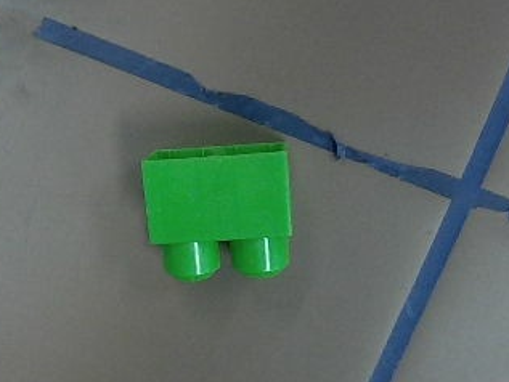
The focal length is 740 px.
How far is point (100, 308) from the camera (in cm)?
36.7
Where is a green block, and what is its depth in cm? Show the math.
Location: (209, 196)
Edges: (148, 217), (289, 208)
Span in the image = √((289 − 148)² + (217 − 208)²) = 141 px
Actual span ≈ 6.1 cm
Depth = focal length × actual span ÷ span in the image = 740 × 6.1 ÷ 141 = 32.0 cm
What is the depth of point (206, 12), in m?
0.33
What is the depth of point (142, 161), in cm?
34.9
